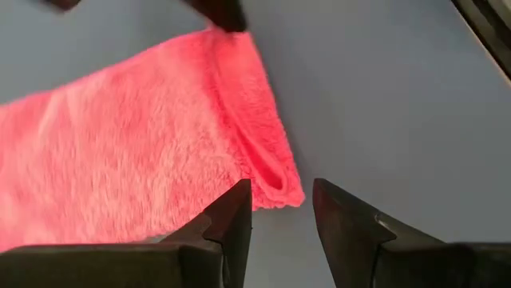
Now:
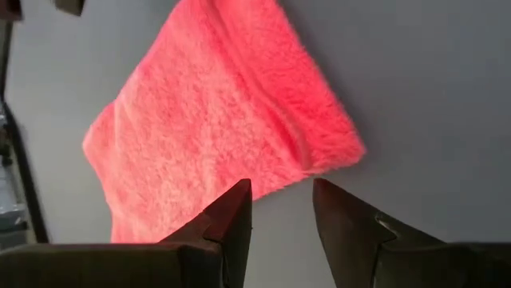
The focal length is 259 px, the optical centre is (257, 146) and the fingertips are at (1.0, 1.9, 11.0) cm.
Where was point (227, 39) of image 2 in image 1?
[221, 86]
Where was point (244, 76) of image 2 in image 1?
[233, 119]
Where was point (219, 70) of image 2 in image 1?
[203, 106]
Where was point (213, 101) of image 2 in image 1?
[186, 128]
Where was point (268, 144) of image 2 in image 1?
[230, 177]
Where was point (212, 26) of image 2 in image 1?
[210, 71]
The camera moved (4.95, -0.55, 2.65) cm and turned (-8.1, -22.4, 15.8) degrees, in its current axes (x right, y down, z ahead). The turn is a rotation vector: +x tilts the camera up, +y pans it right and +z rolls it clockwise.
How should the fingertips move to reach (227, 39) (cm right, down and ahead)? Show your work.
Match in image 1: (221, 86)
Lens distortion: small
Corrected for the turn = (221, 86) rotated by (8.1, 22.4, -15.8) degrees = (302, 44)
Parallax in x = 302 − 227 = 75 px
Pixels from centre = 302 − 257 = 45 px
Depth = (focal length × move right − pixels from centre × move ahead) / parallax = (259 × 4.95 − 45 × 2.65) / 75 = (1282.05 − 119.25) / 75 = 1162.8 / 75 = 15.5 cm
Right of the camera = (x − centre x) × depth / focal length = (227 − 257) × 15.5 / 259 = -1.8 cm
Down from the camera = (y − centre y) × depth / focal length = (39 − 146) × 15.5 / 259 = -6.4 cm
From the fingertips = (right, down, depth) − fingertips = (-1.8, -6.4, 15.5) − (1.0, 1.9, 11.0) = (-2.8, -8.3, 4.5) cm
Would closing now pinch that exact spot? no
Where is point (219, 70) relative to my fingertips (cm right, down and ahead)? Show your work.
Match in image 1: (203, 106)
Lens distortion: small
Corrected for the turn = (203, 106) rotated by (8.1, 22.4, -15.8) degrees = (290, 71)
Parallax in x = 290 − 219 = 71 px
Pixels from centre = 290 − 257 = 33 px
Depth = (focal length × move right − pixels from centre × move ahead) / parallax = (259 × 4.95 − 33 × 2.65) / 71 = (1282.05 − 87.45) / 71 = 1194.6 / 71 = 16.8 cm
Right of the camera = (x − centre x) × depth / focal length = (219 − 257) × 16.8 / 259 = -2.5 cm
Down from the camera = (y − centre y) × depth / focal length = (70 − 146) × 16.8 / 259 = -4.9 cm
From the fingertips = (right, down, depth) − fingertips = (-2.5, -4.9, 16.8) − (1.0, 1.9, 11.0) = (-3.5, -6.8, 5.8) cm
Would closing now pinch that exact spot? no
